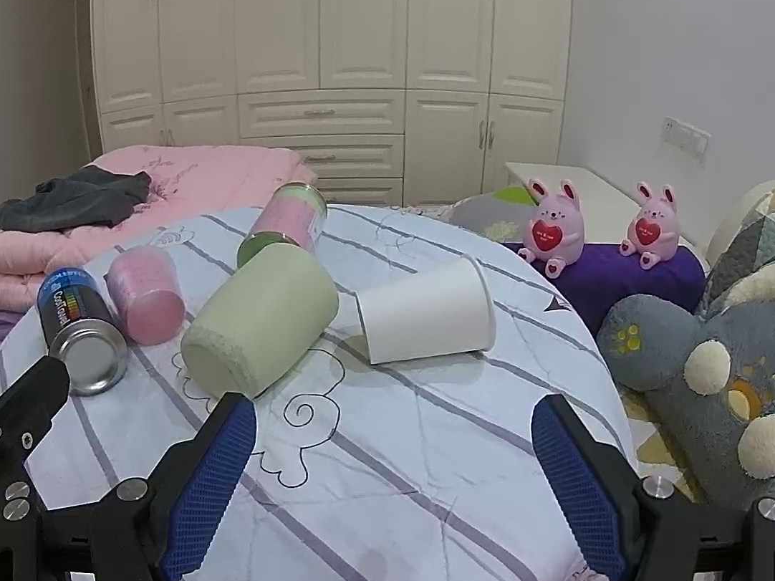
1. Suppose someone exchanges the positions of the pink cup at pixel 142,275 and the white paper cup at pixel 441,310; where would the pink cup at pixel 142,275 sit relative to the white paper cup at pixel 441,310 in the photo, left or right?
Right
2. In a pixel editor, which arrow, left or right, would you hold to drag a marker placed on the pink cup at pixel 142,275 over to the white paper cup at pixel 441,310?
Right
